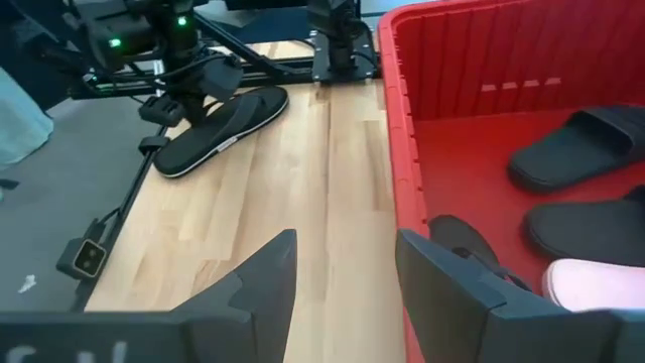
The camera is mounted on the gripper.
Quick one: the spot at pixel (x=77, y=265) or the spot at pixel (x=278, y=54), which is farther out from the camera?
Answer: The spot at pixel (x=278, y=54).
Need depth of the spot at pixel (x=345, y=153) from the camera. No need to be exact.
Answer: 57 centimetres.
Where along the depth axis is the spot at pixel (x=506, y=70), counting from the camera? No need to be exact.
Answer: 50 centimetres.
Tell me: the spot at pixel (x=27, y=234) or the spot at pixel (x=324, y=214), which is nearer the camera?
Answer: The spot at pixel (x=324, y=214).
what's the real distance the spot at pixel (x=278, y=54) to the spot at pixel (x=506, y=70)
No need to be exact.
Answer: 50 centimetres.
Can you tell how far the spot at pixel (x=443, y=192) is from the camera? No need to be exact.
Answer: 49 centimetres.
Give the 3D distance separating the spot at pixel (x=345, y=153) and the spot at pixel (x=27, y=234). No need to be exact.
Answer: 190 centimetres.
